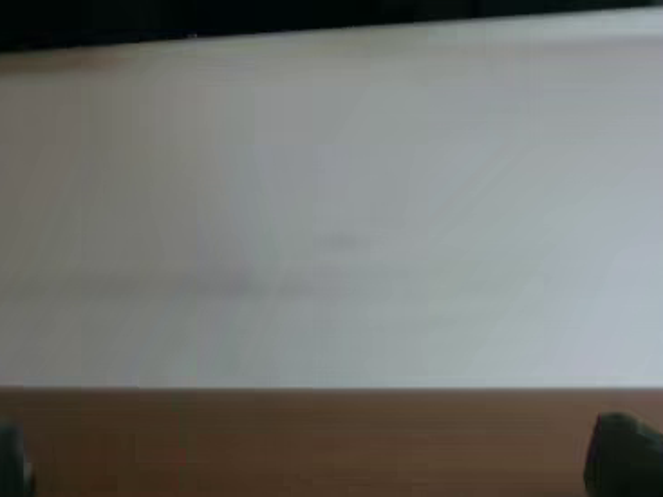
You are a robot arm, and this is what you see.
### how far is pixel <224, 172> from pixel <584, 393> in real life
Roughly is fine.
45 cm

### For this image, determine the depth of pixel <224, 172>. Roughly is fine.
61 cm

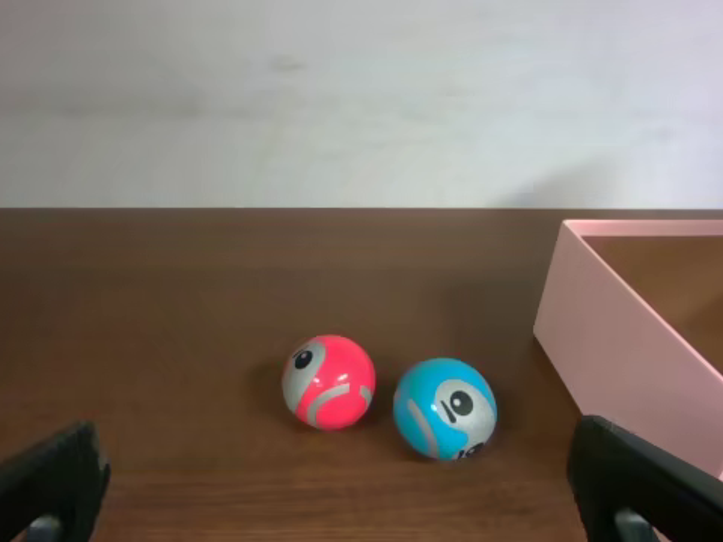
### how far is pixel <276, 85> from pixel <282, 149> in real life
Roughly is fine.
7 cm

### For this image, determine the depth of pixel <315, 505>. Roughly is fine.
26 cm

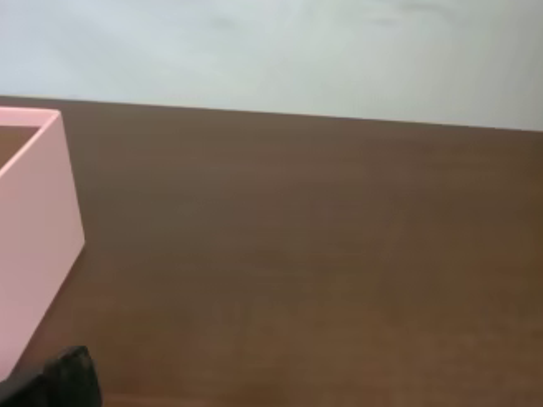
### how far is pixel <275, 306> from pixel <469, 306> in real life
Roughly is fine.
13 cm

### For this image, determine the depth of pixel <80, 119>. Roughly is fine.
59 cm

